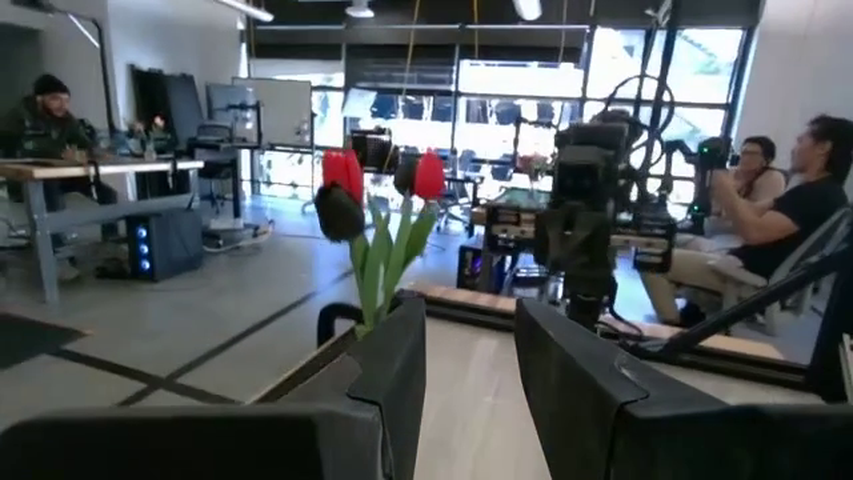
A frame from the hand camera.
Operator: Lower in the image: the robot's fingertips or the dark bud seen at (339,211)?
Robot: the robot's fingertips
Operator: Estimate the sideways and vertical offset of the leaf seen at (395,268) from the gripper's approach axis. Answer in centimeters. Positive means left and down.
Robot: [4.7, 11.7]
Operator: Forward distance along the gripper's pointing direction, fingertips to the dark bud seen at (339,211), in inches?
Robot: 7.7
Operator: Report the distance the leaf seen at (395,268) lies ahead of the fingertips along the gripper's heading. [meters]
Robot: 0.305
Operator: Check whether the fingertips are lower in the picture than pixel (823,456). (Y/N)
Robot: N
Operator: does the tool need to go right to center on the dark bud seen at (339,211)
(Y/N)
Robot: N
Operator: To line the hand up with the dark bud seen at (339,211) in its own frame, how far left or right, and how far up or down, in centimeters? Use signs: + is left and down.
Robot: [7.5, 2.7]
